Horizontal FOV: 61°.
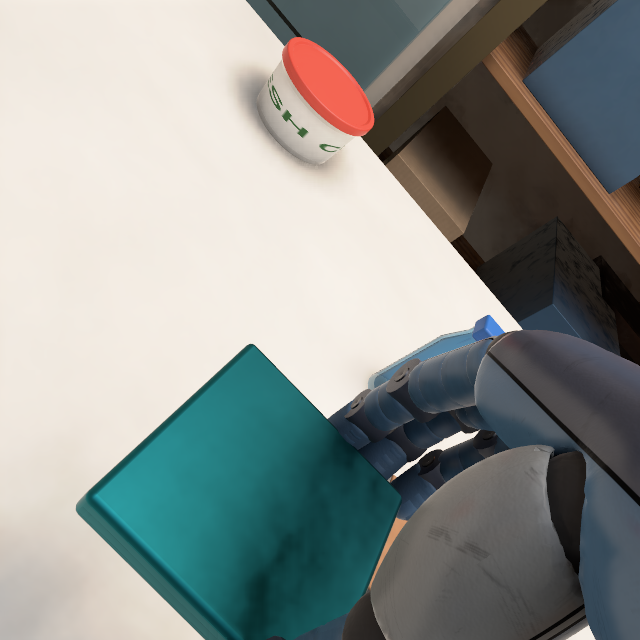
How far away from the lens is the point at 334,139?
19.06 inches

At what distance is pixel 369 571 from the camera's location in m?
0.15

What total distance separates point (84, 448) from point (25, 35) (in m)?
0.27

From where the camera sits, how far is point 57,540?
0.22 meters

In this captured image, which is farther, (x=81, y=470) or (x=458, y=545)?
(x=81, y=470)

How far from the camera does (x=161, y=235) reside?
0.34m

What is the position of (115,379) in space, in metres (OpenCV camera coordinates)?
(-0.103, 0.030, 0.271)

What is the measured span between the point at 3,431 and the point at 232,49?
0.43m

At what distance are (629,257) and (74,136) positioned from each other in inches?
77.30

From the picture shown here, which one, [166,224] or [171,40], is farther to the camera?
[171,40]

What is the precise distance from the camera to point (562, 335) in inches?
4.31

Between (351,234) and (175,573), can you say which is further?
(351,234)

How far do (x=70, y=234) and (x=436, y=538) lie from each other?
0.28 metres

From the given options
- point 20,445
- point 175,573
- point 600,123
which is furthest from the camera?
point 600,123

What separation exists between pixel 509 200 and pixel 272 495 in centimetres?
196.1

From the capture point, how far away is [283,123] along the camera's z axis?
47.6cm

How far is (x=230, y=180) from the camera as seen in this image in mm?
415

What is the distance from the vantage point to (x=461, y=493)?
0.260 feet

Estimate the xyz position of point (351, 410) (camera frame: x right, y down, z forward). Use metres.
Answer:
(0.010, 0.028, 0.167)

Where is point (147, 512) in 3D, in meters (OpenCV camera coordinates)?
(-0.038, 0.042, 0.118)

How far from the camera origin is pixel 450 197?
120.5cm

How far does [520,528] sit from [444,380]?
6.3 cm

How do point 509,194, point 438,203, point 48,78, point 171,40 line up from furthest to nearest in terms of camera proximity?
point 509,194
point 438,203
point 171,40
point 48,78
